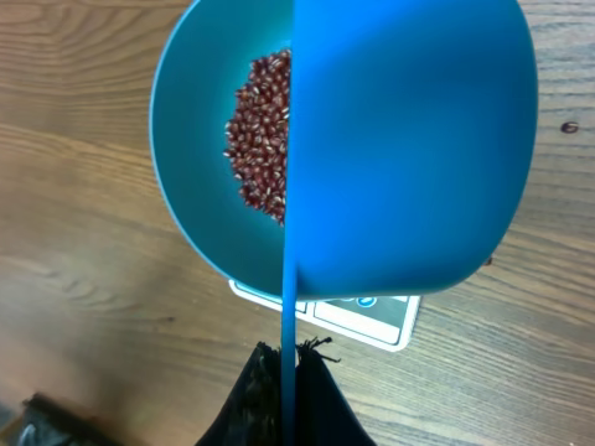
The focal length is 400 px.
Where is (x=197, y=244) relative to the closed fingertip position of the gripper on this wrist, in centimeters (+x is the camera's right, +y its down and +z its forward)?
(-5.8, -2.2, 14.1)

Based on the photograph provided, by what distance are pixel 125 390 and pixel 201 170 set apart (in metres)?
0.339

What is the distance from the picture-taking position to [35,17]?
0.389m

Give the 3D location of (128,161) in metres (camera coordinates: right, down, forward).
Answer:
(-0.161, -0.058, 0.380)

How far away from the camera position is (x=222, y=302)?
371mm

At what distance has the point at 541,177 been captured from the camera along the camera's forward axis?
0.241 m

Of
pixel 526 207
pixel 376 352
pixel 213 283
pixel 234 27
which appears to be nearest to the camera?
pixel 234 27

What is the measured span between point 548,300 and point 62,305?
1.633ft

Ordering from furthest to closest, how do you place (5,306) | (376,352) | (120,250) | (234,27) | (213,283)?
(5,306)
(120,250)
(213,283)
(376,352)
(234,27)

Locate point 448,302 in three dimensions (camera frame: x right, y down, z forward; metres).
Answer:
(0.106, 0.056, 0.283)

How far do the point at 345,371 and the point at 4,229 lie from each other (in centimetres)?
45.0

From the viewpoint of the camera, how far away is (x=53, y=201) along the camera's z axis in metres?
0.440

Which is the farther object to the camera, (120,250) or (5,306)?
(5,306)

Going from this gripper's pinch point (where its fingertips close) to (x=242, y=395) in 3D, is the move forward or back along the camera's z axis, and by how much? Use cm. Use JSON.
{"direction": "back", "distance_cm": 2.7}

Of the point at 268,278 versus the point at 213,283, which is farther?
the point at 213,283

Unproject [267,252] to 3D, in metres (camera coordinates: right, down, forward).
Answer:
(-0.019, 0.018, 0.252)

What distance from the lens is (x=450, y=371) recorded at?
0.294 metres

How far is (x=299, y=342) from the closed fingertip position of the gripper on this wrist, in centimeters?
26.0

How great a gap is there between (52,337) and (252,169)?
1.354 ft

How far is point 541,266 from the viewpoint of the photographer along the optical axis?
0.253 meters

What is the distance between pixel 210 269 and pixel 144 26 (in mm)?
217

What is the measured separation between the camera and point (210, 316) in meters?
0.381

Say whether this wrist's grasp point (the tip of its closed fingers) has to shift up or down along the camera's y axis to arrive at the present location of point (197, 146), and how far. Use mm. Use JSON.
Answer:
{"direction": "up", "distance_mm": 83}

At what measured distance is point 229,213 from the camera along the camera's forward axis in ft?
0.852

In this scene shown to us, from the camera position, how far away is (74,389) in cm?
50.9

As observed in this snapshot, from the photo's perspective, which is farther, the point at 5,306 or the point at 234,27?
the point at 5,306

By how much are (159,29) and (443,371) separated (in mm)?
353
